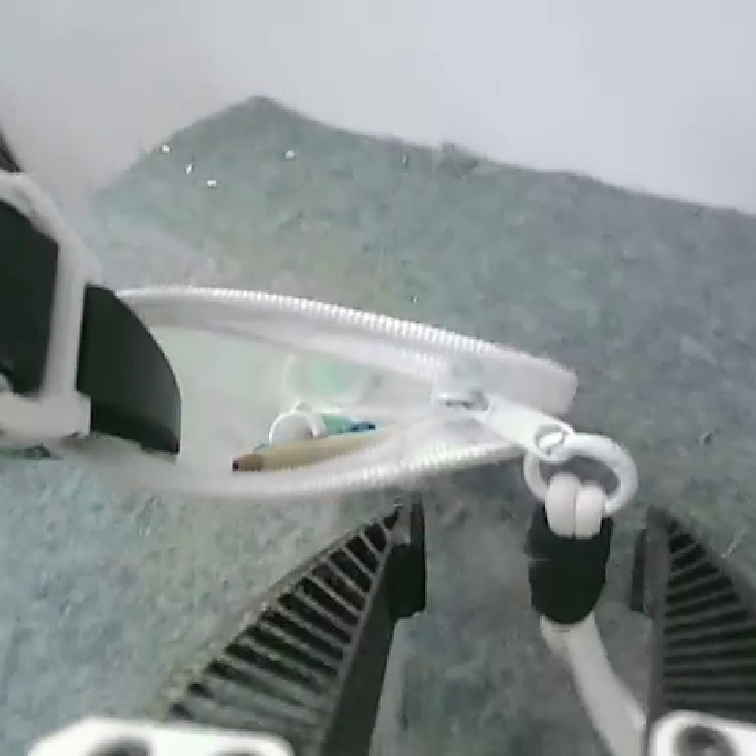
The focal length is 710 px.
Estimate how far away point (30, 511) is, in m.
0.38
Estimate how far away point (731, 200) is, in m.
0.42
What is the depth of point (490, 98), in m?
0.46
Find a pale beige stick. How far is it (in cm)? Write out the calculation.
Location: (314, 449)
Opposite edges: (233, 466), (375, 439)
Apparent span = sqrt((375 - 233)^2 + (466 - 439)^2) = 145 px
Actual span: about 3.3 cm
Depth = focal length * actual span / apparent span = 710 * 3.3 / 145 = 16.2 cm
